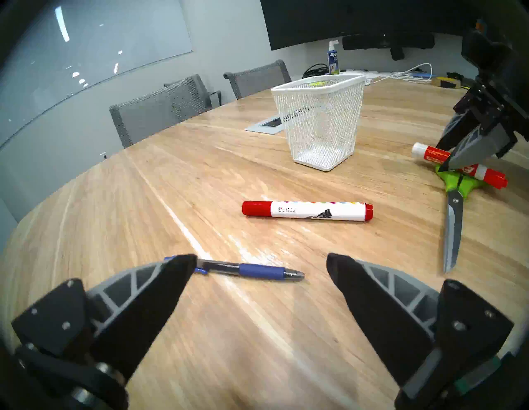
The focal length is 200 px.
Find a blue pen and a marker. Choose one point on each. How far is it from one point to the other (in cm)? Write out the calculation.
Blue pen: at (204, 266), depth ≈ 18.2 cm
Marker: at (342, 211), depth ≈ 18.9 cm
Difference across the image ≈ 13.9 cm
Depth difference = 18.9 − 18.2 = 0.7 cm
Total distance = √(difference across the image² + depth difference²) = √(13.9² + 0.7²) = 13.9 cm
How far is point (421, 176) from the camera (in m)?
0.224
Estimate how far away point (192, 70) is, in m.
2.232
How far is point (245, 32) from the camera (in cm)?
148.7
